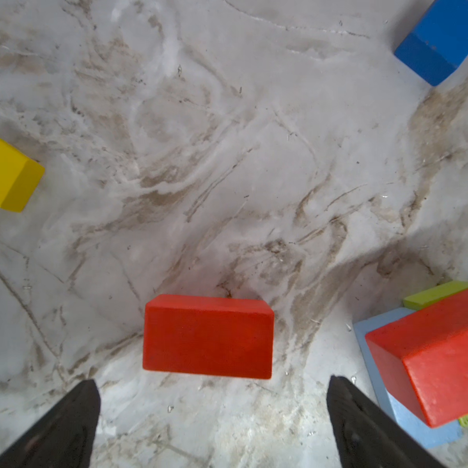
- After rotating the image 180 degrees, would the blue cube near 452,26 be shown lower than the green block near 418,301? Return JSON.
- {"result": "yes"}
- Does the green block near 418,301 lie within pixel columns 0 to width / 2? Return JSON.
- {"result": "no"}
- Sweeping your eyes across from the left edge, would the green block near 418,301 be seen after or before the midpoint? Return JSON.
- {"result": "after"}
